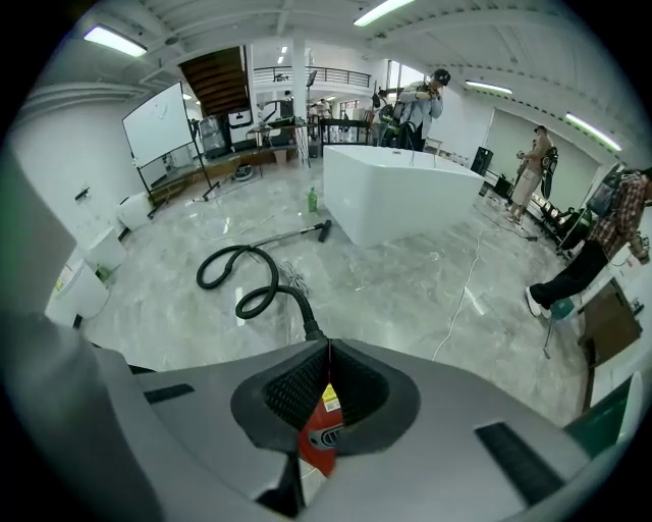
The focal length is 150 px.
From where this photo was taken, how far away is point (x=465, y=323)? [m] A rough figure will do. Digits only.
0.70
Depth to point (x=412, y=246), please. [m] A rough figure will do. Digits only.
1.13
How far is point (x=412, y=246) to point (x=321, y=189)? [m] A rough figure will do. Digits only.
1.33
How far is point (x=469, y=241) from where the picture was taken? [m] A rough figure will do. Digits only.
1.21
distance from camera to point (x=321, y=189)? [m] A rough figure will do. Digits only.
1.87
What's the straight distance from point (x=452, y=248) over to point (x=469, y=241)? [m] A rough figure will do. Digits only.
0.34
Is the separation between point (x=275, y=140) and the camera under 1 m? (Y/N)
N
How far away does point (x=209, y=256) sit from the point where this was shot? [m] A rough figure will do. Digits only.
1.06
